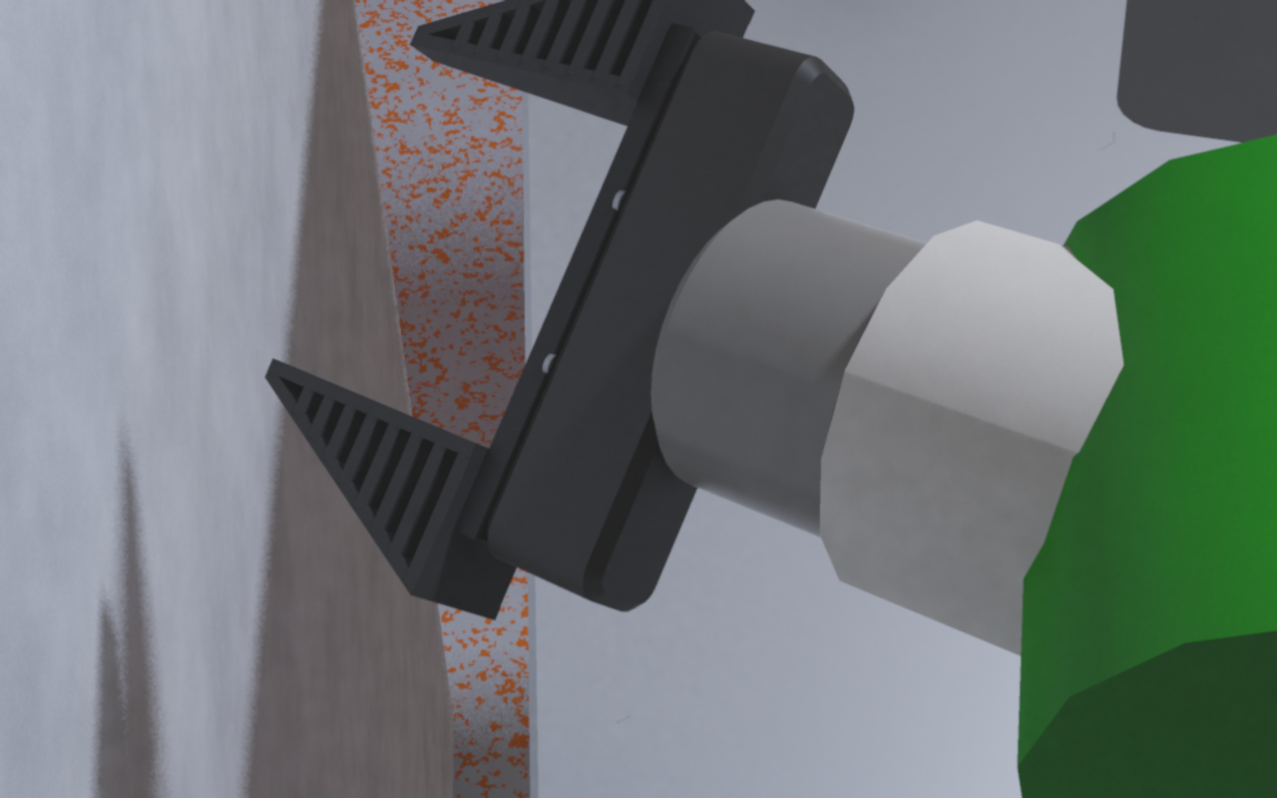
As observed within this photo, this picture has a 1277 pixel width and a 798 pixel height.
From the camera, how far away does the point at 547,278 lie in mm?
578

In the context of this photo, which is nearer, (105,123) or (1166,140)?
(105,123)

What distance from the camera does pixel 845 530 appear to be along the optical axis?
33.1 centimetres

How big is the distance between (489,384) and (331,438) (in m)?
1.355

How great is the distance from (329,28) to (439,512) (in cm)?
57.3

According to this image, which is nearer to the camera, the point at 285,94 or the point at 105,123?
the point at 105,123

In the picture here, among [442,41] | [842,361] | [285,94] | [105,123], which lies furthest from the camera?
[285,94]

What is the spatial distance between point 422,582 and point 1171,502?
0.504 ft

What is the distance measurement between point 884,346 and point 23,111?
18.6 cm

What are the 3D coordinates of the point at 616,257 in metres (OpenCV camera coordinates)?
(-0.004, -0.027, 0.378)

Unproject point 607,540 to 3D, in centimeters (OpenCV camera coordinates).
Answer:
(-0.6, 2.6, 36.4)

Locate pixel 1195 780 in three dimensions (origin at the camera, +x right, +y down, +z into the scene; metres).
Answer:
(0.079, 0.054, 0.285)

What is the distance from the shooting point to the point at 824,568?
1.665 ft

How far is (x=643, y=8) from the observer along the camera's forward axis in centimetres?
39.1

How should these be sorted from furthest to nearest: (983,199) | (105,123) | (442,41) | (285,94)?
(285,94)
(983,199)
(105,123)
(442,41)

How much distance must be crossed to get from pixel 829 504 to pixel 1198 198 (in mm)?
76

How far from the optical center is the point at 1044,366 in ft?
1.018

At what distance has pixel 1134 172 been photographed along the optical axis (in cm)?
60.7

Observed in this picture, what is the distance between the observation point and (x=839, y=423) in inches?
12.80

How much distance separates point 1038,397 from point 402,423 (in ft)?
0.448

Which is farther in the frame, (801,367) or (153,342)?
(153,342)

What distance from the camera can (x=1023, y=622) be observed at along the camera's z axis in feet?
1.002

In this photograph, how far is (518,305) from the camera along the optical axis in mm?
1821
